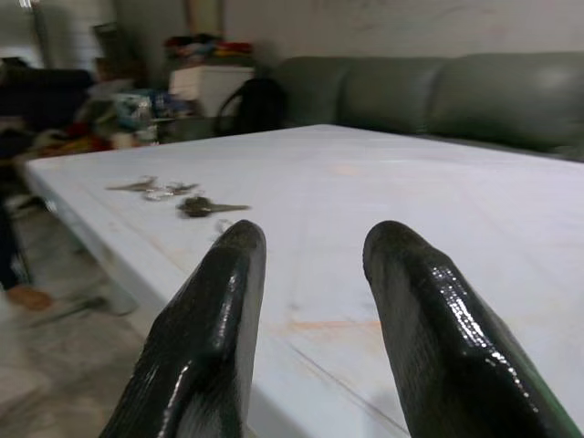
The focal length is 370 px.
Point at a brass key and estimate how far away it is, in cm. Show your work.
Position in the image: (199, 205)
Edge pixels: (178, 206), (249, 206)
Size in the image = 249 - 178 = 71 px
Actual size: about 7.7 cm
Depth = focal length * actual size / size in the image = 370 * 7.7 / 71 = 40.1 cm
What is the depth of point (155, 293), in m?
0.26
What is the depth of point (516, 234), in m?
0.36
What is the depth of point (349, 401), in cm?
17.7
